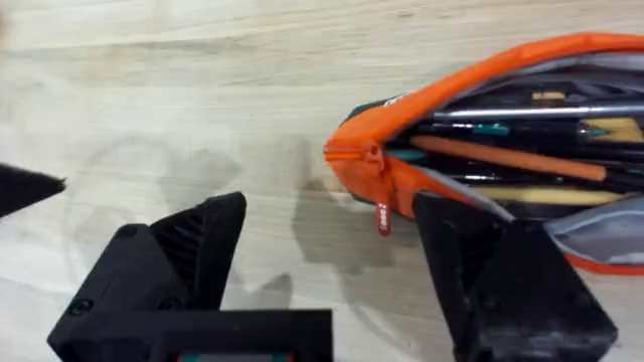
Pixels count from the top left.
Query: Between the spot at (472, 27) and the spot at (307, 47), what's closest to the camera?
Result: The spot at (472, 27)
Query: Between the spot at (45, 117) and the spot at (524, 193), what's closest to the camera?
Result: The spot at (524, 193)
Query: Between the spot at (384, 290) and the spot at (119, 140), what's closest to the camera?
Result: The spot at (384, 290)
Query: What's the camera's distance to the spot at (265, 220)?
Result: 332 millimeters
